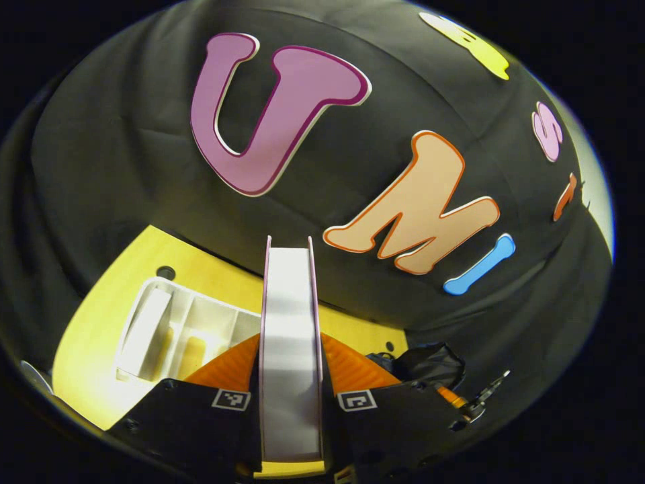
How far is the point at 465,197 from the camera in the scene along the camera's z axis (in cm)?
33.1

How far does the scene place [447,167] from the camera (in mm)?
290

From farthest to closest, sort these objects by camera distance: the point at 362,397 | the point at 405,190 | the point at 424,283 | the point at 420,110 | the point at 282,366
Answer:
the point at 424,283
the point at 405,190
the point at 420,110
the point at 282,366
the point at 362,397

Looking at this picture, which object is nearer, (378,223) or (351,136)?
(351,136)

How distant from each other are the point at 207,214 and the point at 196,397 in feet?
1.38

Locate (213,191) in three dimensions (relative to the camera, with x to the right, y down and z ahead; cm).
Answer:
(-20.3, -11.1, 35.8)

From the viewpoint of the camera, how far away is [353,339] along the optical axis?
0.68m

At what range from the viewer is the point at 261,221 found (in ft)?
1.30

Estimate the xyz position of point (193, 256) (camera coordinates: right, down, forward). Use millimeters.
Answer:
(-346, 44, 502)

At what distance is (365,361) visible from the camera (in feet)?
0.33

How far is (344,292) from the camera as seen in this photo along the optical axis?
1.813 ft

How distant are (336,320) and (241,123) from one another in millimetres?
686

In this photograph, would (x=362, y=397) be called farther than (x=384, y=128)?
No

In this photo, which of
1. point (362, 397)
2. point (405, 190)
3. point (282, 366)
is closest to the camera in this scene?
point (362, 397)

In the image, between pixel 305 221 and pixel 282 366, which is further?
pixel 305 221

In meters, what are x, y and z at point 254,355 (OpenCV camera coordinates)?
(-0.036, 0.074, 0.102)

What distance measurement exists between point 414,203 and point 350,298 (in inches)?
13.87

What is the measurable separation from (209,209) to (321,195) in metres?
0.23

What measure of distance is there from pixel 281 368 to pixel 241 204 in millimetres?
342

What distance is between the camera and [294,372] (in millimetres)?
94

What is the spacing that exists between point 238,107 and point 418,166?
288 millimetres

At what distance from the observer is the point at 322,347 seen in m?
0.12

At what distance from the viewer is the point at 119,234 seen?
1.304ft
